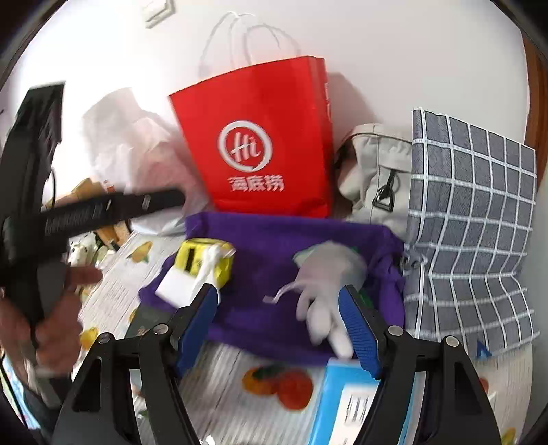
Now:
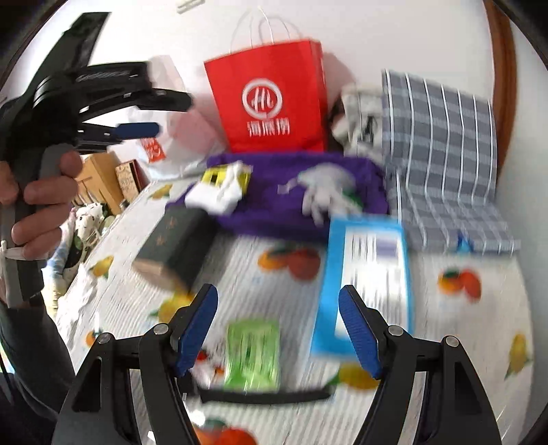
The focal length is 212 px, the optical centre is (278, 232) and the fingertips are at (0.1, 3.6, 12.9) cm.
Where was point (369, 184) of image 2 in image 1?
[384, 278]
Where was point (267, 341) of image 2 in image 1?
out of view
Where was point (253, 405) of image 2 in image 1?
out of view
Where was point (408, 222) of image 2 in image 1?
[427, 334]
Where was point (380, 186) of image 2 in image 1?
[397, 282]
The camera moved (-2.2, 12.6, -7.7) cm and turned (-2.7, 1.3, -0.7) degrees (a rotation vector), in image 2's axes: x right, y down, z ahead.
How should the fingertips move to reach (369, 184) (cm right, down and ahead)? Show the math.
Same point in image 1: (384, 278)
Lens distortion: too large to triangulate
Estimated depth ≈ 31.9 cm
Right of the camera ≈ 15.0 cm
Down from the camera ≈ -8.0 cm
Offset = (right, down, depth) − fingertips = (15.0, -8.0, 31.9) − (0.1, 3.6, 12.9) = (14.9, -11.6, 19.0) cm
Between the fingers? no
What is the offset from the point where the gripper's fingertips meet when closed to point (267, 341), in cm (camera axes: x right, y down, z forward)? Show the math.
Same point in image 1: out of view, so can't triangulate
Estimated depth ≈ 18.3 cm
Right of the camera ≈ -1.1 cm
Down from the camera ≈ 10.4 cm
Offset = (right, down, depth) − fingertips = (-1.1, 10.4, 18.3) − (0.1, 3.6, 12.9) = (-1.2, 6.8, 5.4) cm
Between the fingers? no
